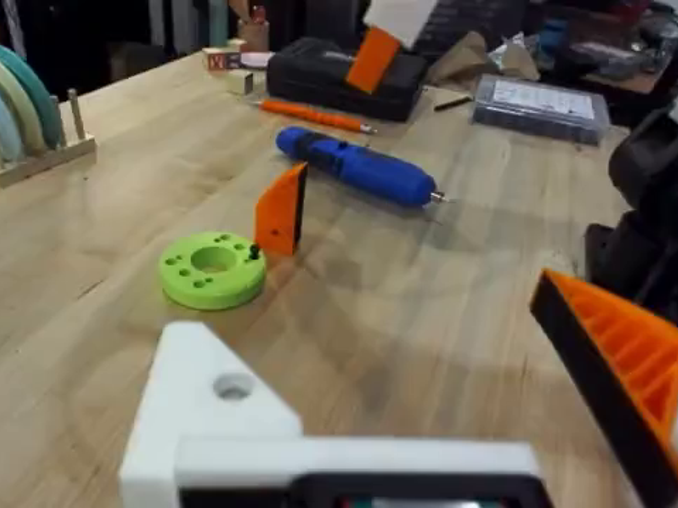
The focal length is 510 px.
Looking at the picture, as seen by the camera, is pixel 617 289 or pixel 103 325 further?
pixel 617 289

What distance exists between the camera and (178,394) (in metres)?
0.117

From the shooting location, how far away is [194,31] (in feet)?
8.316

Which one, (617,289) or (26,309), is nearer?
(26,309)

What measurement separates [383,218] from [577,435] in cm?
28.0

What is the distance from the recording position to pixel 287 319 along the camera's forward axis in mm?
409

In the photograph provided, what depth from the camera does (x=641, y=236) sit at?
0.435 meters

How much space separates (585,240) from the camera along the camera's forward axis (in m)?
0.553

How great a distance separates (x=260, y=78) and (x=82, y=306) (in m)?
0.638

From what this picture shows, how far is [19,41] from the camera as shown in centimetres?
261.3

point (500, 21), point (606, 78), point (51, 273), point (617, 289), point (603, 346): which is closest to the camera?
point (603, 346)

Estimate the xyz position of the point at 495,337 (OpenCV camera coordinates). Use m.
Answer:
(0.125, 0.068, 0.424)

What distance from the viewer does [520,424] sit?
0.357 metres

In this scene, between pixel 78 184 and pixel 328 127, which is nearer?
pixel 78 184

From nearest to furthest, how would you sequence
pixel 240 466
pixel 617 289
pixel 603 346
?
pixel 240 466, pixel 603 346, pixel 617 289

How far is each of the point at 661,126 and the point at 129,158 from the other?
530 millimetres

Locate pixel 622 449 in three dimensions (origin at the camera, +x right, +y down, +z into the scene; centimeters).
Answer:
(8.8, 6.1, 16.7)

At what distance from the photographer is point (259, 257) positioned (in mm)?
442

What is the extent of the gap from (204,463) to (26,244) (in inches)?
16.99

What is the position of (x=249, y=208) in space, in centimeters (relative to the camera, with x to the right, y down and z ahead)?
(-9.5, -4.9, 54.0)

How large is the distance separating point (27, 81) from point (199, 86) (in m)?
0.349

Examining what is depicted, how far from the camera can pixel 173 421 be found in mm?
110

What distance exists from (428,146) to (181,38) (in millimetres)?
2239
